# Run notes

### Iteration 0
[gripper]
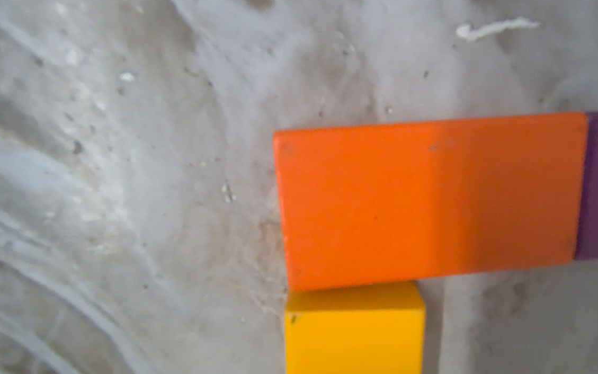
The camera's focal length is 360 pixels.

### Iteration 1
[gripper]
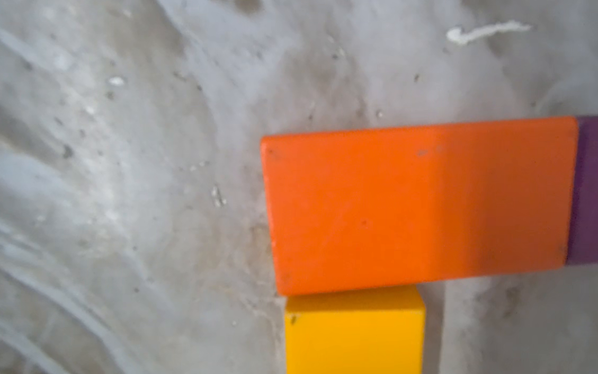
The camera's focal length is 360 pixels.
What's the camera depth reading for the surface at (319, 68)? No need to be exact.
78 millimetres
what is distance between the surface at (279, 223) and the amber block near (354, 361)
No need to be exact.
32 millimetres
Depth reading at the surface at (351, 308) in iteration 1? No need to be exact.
71 millimetres
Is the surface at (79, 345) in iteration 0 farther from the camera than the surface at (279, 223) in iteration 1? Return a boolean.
true
